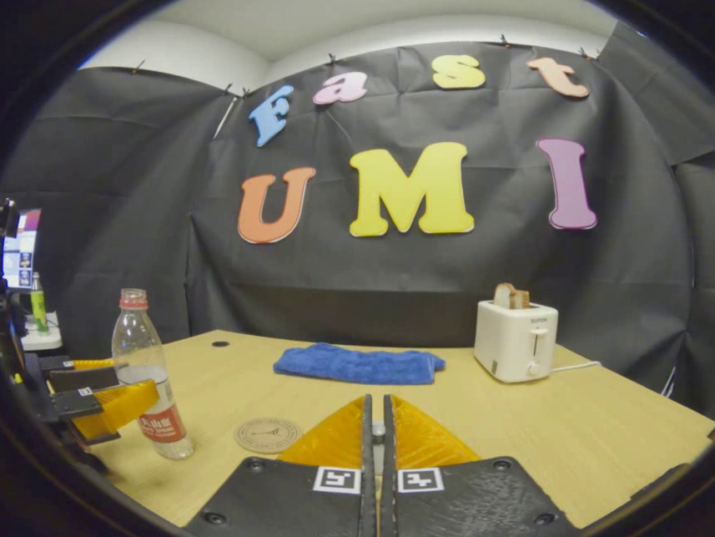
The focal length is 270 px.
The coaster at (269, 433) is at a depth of 29.7 centimeters.
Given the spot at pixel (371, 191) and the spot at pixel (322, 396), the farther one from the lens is the spot at pixel (371, 191).
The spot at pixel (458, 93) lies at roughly 73.2 centimeters from the camera.
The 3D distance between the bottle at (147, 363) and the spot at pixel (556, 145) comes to 101.1 centimeters.
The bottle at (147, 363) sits 20.1 centimeters from the camera.
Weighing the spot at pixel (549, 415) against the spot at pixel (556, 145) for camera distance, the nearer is the spot at pixel (549, 415).
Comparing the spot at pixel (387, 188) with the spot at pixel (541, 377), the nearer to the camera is the spot at pixel (541, 377).
